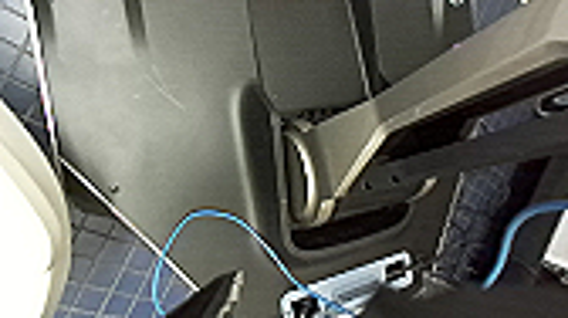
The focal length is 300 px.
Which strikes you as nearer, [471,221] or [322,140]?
[322,140]

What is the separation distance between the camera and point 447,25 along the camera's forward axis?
51.9 cm

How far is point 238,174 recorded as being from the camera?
0.373 meters

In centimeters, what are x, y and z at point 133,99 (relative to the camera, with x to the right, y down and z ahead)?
(-16.2, -7.4, 33.3)

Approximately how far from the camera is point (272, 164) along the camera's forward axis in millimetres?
355

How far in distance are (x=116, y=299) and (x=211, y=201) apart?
0.437 meters

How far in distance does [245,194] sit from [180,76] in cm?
16.0

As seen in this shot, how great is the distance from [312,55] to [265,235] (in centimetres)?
27.6

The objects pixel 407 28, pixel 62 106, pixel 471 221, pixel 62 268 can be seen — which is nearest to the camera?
pixel 62 268

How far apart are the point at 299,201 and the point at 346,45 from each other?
0.288 m

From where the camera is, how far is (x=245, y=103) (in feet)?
1.207

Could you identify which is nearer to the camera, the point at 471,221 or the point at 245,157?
the point at 245,157

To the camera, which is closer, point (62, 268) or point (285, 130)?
point (62, 268)

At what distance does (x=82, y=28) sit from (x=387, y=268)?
1.627ft

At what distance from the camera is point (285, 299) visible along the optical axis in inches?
15.60

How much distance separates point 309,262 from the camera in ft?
1.334

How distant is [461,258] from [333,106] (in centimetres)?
92.1

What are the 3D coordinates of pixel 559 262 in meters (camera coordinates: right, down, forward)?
(0.814, 0.278, 0.868)

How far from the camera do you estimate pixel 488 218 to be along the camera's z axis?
1.109 m

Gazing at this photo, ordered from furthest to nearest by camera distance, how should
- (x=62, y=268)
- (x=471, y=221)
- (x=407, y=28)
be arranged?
(x=471, y=221) > (x=407, y=28) > (x=62, y=268)

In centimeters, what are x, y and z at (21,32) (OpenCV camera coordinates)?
(-45.6, -23.9, 53.0)

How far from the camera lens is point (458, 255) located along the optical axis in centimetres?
105.7

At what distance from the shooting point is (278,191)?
0.356m
